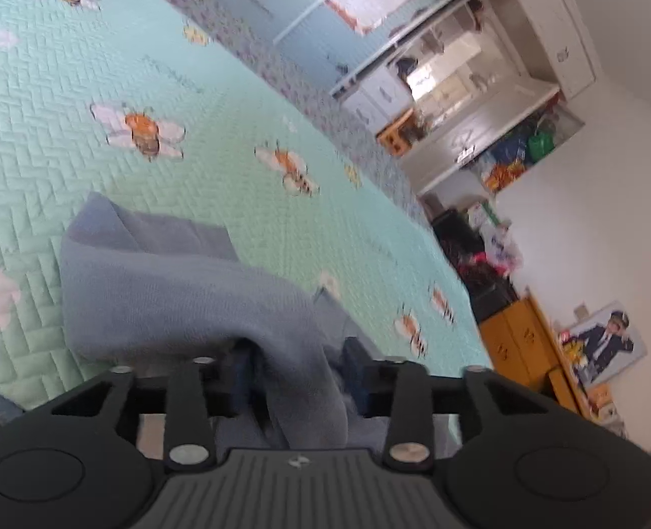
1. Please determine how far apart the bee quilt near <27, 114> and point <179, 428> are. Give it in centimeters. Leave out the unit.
36.5
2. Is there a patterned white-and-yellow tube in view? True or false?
False.
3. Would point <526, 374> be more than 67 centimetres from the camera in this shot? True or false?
True.
